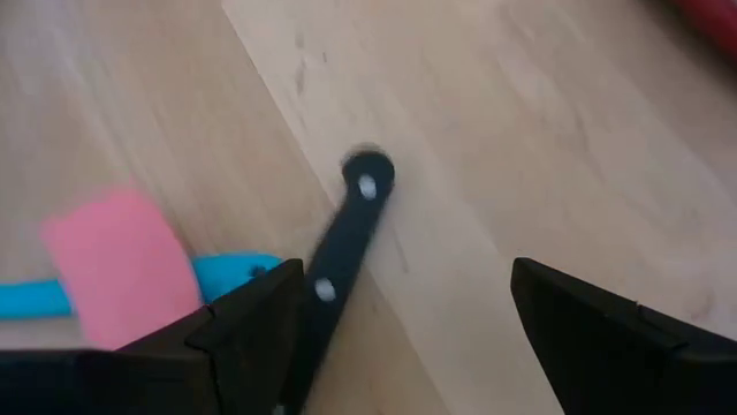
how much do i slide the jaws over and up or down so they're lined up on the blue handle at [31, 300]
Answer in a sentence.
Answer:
To aim the arm at the blue handle at [31, 300], jog it 0.125 m left and 0.017 m down.
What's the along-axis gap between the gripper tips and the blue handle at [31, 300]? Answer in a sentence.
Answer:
The axial distance from the jaws to the blue handle at [31, 300] is 0.010 m.
